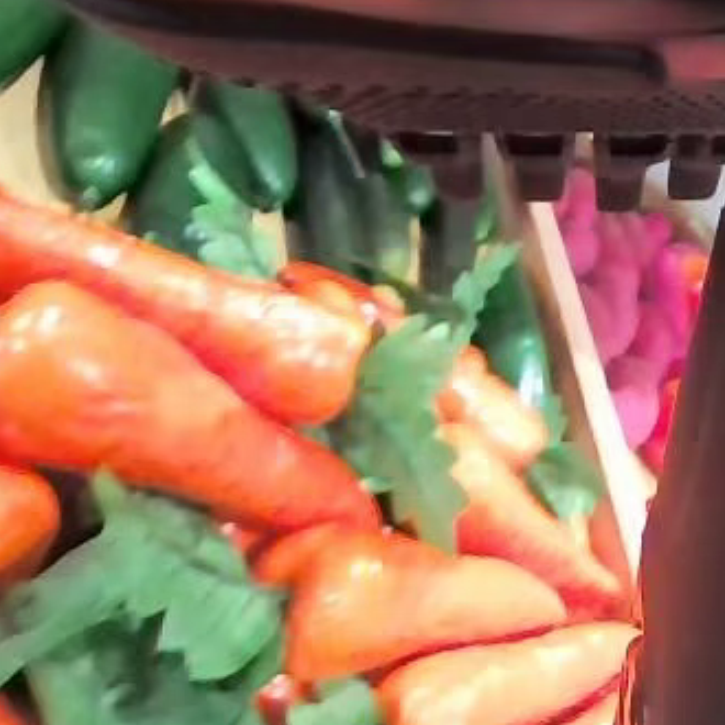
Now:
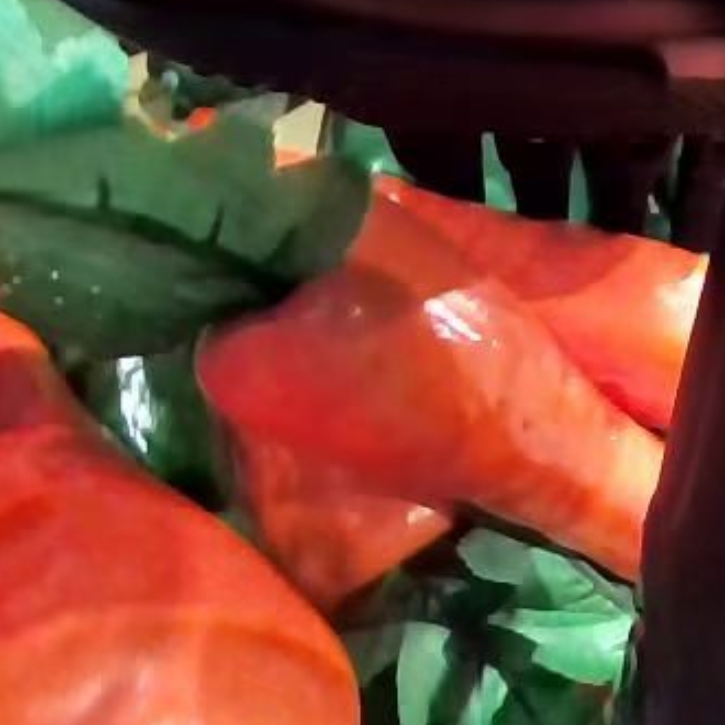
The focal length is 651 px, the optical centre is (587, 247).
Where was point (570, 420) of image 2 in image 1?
[188, 377]
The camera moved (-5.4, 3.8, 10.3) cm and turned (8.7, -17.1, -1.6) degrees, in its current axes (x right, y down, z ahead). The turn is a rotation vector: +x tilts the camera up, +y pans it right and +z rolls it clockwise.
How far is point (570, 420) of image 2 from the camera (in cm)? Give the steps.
In image 1: (188, 377)
Lens distortion: small
Without the rotation = (188, 377) rotated by (-8.7, 17.1, 1.6) degrees = (406, 453)
Shift in x = 406 - 570 = -164 px
Pixels from centre = 406 - 587 = -181 px
Depth = (focal length * move right - pixels from centre * move ahead) / shift = (651 * (-5.4) - (-181) * 10.3) / (-164) = (-3515.4 - (-1864.3)) / (-164) = -1651.1 / (-164) = 10.1 cm
